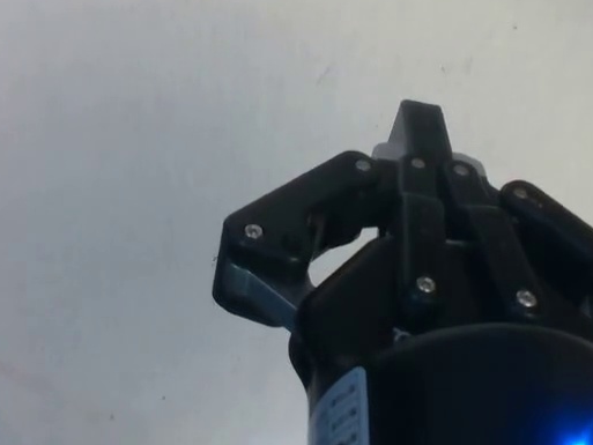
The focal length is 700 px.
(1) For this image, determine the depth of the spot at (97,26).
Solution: Somewhere near 475 millimeters.
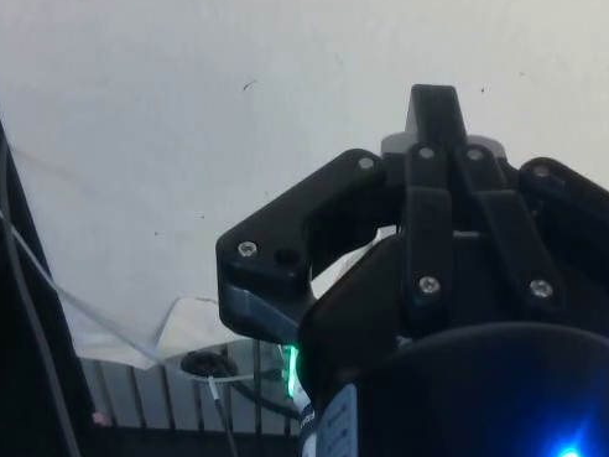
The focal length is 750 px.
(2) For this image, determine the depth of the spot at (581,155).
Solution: Somewhere near 662 millimeters.
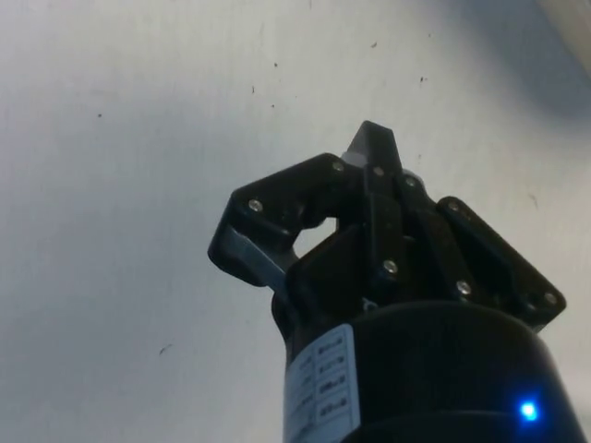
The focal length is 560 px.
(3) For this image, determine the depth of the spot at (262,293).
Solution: Somewhere near 493 millimeters.
